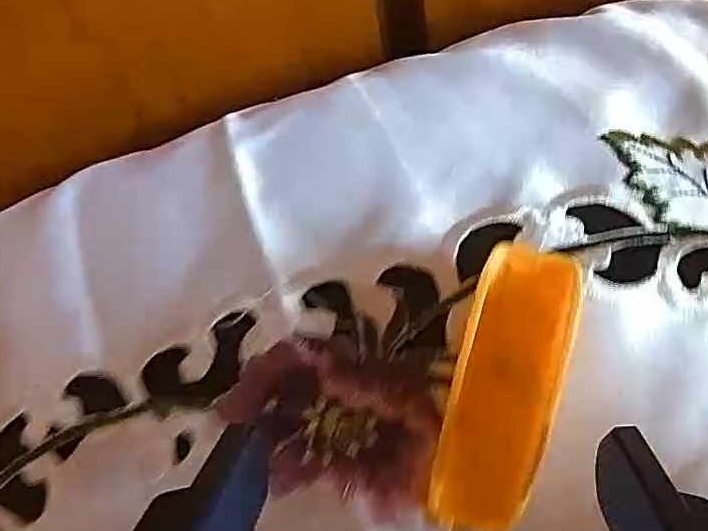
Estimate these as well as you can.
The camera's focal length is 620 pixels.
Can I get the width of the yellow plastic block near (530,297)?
Around 2.4 centimetres
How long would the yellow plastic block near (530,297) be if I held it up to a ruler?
Around 6.9 centimetres
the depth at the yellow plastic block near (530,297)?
Around 14.6 centimetres
